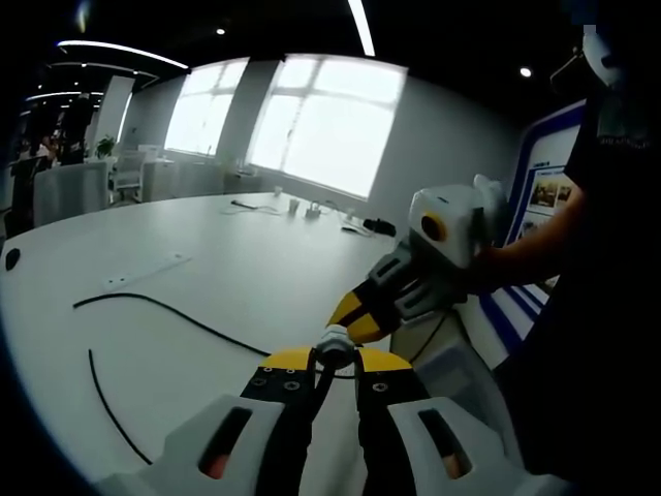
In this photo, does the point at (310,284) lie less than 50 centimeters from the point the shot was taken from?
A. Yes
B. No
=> B.
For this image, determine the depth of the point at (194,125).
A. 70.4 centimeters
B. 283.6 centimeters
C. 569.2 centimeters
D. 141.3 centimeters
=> B.
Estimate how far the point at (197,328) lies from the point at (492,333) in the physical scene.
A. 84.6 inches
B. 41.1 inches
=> A.
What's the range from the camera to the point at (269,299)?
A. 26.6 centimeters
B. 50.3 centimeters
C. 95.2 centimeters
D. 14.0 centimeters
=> B.
